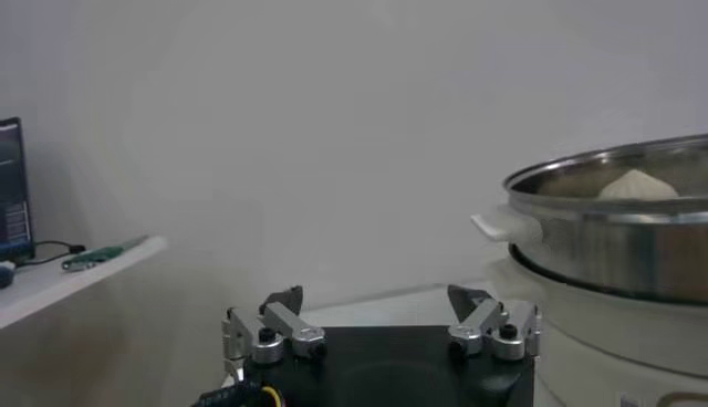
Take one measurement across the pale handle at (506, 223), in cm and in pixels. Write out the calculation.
Real size ≈ 6.2 cm
Endpoints: (474, 223), (539, 223)
Size in the image = 539 - 474 = 65 px
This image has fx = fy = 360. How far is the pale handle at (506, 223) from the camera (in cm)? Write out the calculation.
Depth = focal length * real size / size in the image = 360 * 6.2 / 65 = 34.3 cm
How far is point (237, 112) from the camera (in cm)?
65.9
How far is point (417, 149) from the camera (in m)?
0.647
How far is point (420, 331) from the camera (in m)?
0.175
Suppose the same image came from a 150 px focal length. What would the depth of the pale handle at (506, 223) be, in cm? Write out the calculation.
Depth = focal length * real size / size in the image = 150 * 6.2 / 65 = 14.3 cm
